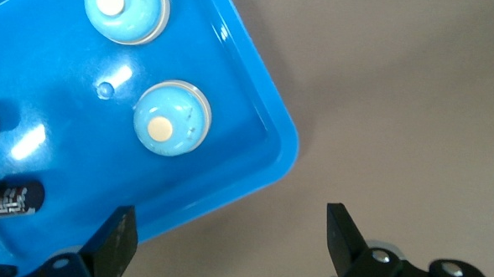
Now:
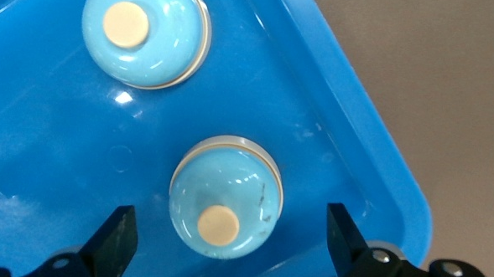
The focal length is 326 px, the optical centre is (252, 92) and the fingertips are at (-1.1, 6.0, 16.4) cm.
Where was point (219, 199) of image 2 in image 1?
[162, 114]
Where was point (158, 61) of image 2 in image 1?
[129, 26]
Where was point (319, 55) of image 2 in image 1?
[231, 29]
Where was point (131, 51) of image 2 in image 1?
[113, 18]
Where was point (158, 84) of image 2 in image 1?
[130, 41]
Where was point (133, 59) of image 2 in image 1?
[114, 24]
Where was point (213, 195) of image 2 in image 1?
[159, 111]
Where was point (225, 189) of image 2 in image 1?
[166, 109]
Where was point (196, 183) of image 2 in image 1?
[150, 105]
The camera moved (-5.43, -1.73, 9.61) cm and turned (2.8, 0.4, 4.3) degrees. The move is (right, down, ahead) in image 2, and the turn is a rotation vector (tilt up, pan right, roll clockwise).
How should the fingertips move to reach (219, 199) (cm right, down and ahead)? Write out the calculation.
Same point in image 1: (162, 114)
Lens distortion: small
Without the rotation = (162, 114) rotated by (-2.8, -0.4, -4.3) degrees = (162, 137)
Shift in y = 137 − 199 = -62 px
Pixels from centre = 137 − 92 = 45 px
Depth = (focal length × move down − pixels from centre × move ahead) / shift = (326 × (-1.73) − 45 × 9.61) / (-62) = (-563.98 − 432.45) / (-62) = -996.43 / (-62) = 16.1 cm
Right of the camera = (x − centre x) × depth / focal length = (219 − 252) × 16.1 / 326 = -1.6 cm
Down from the camera = (y − centre y) × depth / focal length = (199 − 92) × 16.1 / 326 = 5.3 cm
From the fingertips = (right, down, depth) − fingertips = (-1.6, 5.3, 16.1) − (-1.1, 6.0, 16.4) = (-0.5, -0.7, -0.3) cm
Between the fingers? yes
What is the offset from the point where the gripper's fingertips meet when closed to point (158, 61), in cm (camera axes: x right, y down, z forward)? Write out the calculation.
Same point in image 1: (129, 26)
Lens distortion: small
Without the rotation = (129, 26) rotated by (-2.8, -0.4, -4.3) degrees = (123, 52)
Shift in x = 123 − 158 = -35 px
Pixels from centre = 123 − 252 = -129 px
Depth = (focal length × move right − pixels from centre × move ahead) / shift = (326 × (-5.43) − (-129) × 9.61) / (-35) = (-1770.18 − (-1239.69)) / (-35) = -530.49 / (-35) = 15.2 cm
Right of the camera = (x − centre x) × depth / focal length = (158 − 252) × 15.2 / 326 = -4.4 cm
Down from the camera = (y − centre y) × depth / focal length = (61 − 92) × 15.2 / 326 = -1.4 cm
From the fingertips = (right, down, depth) − fingertips = (-4.4, -1.4, 15.2) − (-1.1, 6.0, 16.4) = (-3.3, -7.4, -1.2) cm
Between the fingers? no
